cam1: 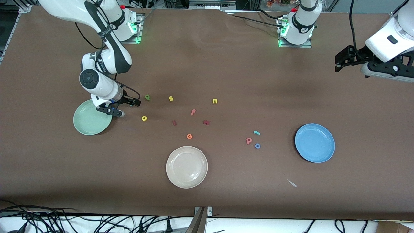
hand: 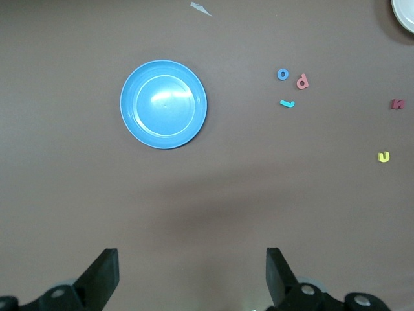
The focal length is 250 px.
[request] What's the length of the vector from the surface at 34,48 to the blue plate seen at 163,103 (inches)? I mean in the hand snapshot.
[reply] 12.7
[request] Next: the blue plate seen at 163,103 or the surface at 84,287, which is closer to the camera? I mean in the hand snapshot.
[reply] surface at 84,287
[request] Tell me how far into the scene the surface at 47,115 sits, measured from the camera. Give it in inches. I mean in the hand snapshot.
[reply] 23.5
